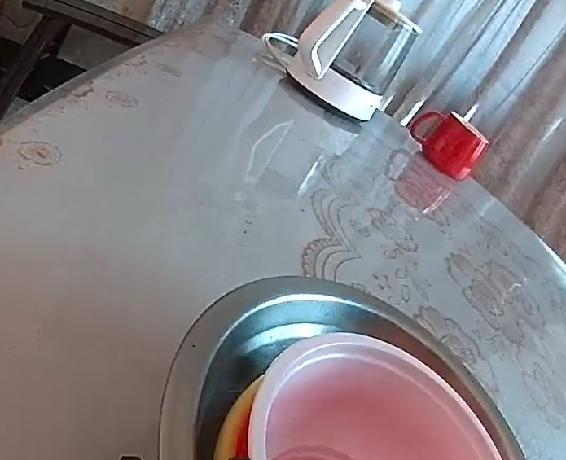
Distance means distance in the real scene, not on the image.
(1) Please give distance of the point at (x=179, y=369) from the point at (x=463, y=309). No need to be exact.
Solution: roughly 34 cm
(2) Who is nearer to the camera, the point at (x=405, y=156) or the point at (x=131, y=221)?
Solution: The point at (x=131, y=221) is nearer the lens.
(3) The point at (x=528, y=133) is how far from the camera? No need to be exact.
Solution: The depth is 177 cm.
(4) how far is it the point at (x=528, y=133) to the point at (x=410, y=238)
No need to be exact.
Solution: I get 161 cm.
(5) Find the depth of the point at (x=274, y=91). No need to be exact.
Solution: Looks like 59 cm.
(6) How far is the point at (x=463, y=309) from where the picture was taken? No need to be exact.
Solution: 42 cm.
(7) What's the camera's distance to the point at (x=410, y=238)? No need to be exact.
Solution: Close to 46 cm.
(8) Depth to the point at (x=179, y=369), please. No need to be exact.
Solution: It's about 13 cm away.
